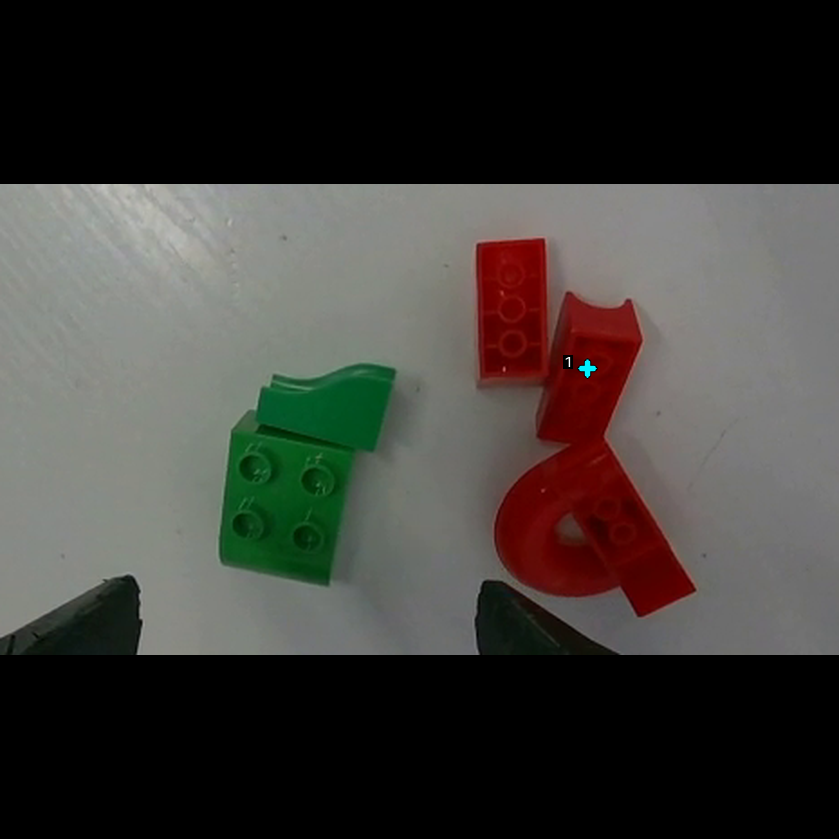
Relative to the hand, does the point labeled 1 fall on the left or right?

right

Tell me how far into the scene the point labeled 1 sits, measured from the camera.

0.16 meters

